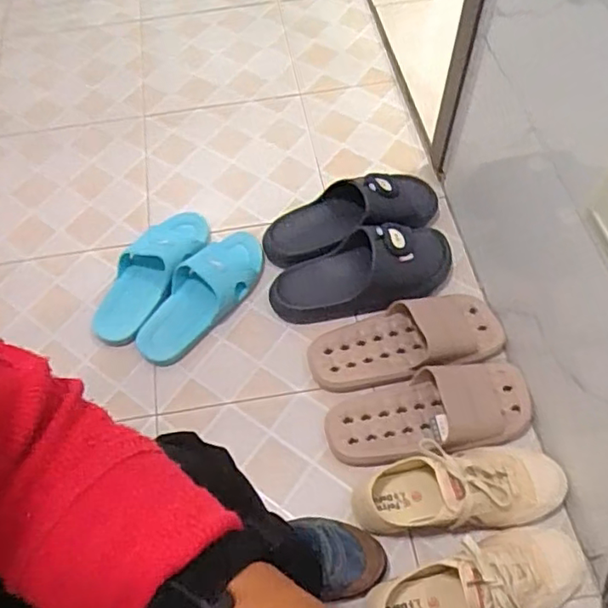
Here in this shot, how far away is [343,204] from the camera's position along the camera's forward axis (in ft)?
3.096

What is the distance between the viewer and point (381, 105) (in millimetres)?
1131

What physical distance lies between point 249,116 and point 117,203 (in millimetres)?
299

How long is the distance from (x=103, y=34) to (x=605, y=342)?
1.312 m

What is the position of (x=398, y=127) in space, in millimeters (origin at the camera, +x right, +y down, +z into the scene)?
(172, -324, 1093)

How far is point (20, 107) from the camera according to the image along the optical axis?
4.101ft

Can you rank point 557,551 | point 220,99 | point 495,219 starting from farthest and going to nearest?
point 220,99 → point 495,219 → point 557,551

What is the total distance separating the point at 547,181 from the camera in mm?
939

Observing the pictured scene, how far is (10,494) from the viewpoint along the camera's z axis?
0.869 feet

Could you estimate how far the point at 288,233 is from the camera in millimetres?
950

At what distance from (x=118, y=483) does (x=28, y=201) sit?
93.9 cm

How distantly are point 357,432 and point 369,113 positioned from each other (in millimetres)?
625

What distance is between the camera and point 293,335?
0.889 meters

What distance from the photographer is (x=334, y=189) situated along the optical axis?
3.092ft

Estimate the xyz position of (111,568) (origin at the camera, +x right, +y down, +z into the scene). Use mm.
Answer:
(-82, 113, 254)

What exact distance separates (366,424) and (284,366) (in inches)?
5.77

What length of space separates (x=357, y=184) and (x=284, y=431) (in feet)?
1.279

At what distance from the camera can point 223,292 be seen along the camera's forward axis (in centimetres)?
90.7

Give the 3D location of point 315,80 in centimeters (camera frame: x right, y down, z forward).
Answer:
(2.1, -44.5, 118.0)

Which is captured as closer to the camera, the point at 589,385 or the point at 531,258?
the point at 589,385

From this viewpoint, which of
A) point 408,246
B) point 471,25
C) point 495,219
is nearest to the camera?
point 471,25

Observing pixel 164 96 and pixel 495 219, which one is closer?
pixel 495 219

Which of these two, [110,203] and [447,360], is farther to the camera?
[110,203]
